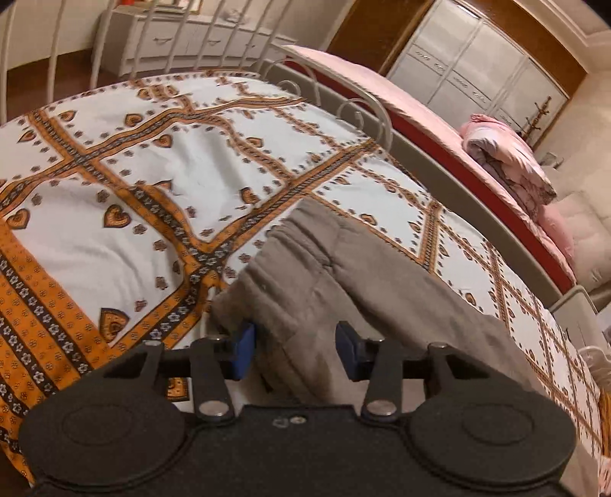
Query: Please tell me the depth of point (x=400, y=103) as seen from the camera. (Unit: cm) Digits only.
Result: 114.1
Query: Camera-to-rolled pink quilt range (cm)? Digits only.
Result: 100.8
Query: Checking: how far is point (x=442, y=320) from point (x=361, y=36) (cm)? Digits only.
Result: 419.9
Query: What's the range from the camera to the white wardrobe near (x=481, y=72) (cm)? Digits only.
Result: 238.6
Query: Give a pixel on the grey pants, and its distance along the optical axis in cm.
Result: (x=343, y=283), 21.1 centimetres
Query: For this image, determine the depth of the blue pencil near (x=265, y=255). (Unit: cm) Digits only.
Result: not in frame
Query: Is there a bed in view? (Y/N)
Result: Y
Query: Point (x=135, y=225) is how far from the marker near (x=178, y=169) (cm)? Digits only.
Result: marker not found
